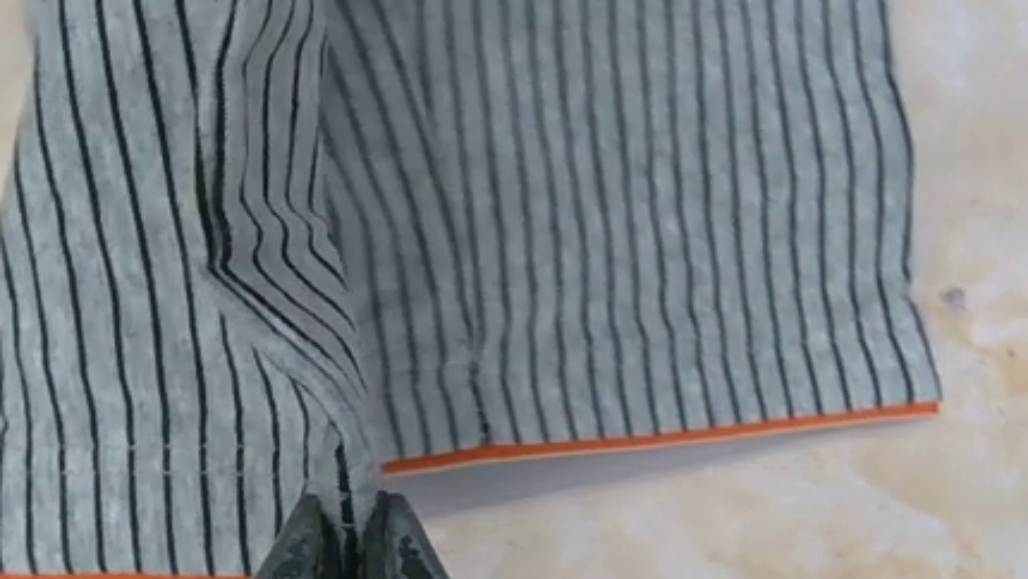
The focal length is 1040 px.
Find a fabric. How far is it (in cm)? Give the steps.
Pixel: (453, 204)
Endpoints: (8, 190), (909, 190)
Size in the image = 909 - 8 = 901 px
True size ≈ 20.4 cm
Depth = focal length × true size / size in the image = 1040 × 20.4 / 901 = 23.5 cm
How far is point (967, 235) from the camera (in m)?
0.24
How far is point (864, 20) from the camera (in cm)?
23.6
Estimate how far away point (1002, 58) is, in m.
0.24
